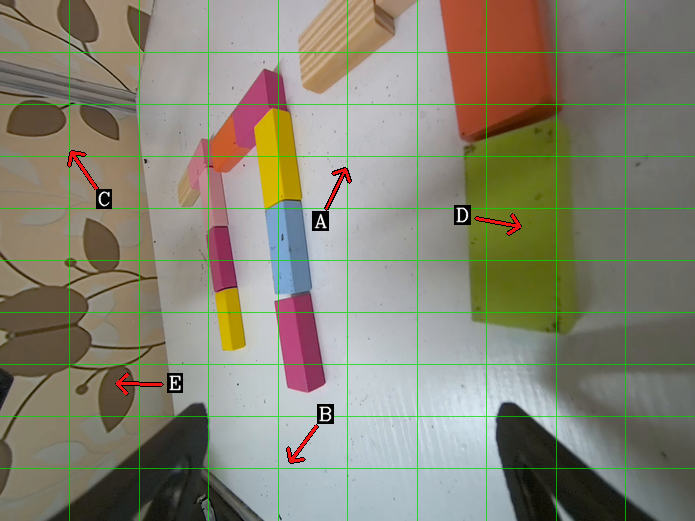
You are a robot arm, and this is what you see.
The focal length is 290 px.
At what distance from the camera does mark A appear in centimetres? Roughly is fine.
17 cm

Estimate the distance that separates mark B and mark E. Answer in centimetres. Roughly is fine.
57 cm

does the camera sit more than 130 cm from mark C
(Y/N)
N

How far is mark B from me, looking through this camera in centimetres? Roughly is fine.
24 cm

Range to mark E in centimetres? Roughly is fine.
61 cm

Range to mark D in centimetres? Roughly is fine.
10 cm

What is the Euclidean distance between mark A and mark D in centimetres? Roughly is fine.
11 cm

